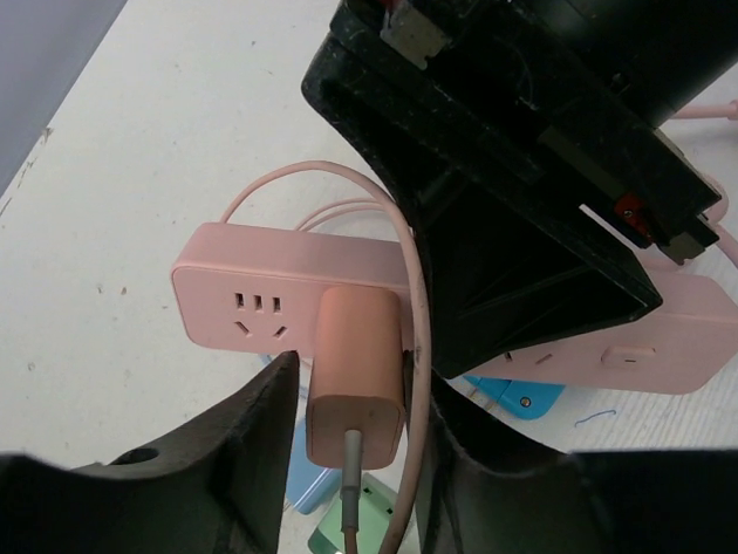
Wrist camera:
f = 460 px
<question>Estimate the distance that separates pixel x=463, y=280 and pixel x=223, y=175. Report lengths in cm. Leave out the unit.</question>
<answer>30.8</answer>
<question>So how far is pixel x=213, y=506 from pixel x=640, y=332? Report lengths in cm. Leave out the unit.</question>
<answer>14.5</answer>
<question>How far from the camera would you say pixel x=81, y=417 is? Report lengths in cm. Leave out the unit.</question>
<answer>36.5</answer>
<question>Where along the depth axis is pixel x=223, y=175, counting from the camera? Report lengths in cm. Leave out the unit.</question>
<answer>38.5</answer>
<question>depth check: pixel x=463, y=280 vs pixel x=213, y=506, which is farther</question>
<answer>pixel x=463, y=280</answer>
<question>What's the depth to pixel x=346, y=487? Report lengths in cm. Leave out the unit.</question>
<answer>11.6</answer>
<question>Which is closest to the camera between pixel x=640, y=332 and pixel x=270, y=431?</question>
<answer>pixel x=270, y=431</answer>
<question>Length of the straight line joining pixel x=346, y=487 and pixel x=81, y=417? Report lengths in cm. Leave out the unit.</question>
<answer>34.1</answer>
